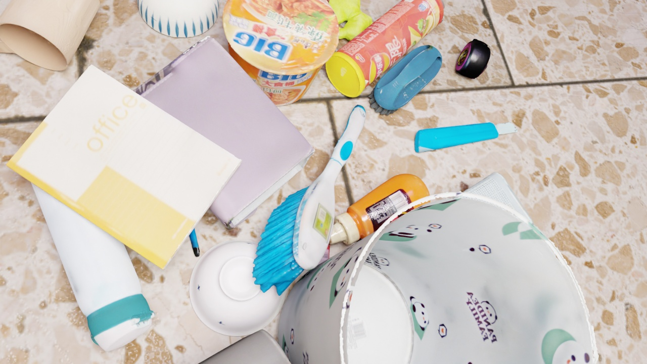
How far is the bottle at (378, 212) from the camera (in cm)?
61.1
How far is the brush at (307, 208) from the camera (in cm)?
59.8
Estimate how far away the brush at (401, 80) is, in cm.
69.7
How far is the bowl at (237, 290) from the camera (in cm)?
54.3
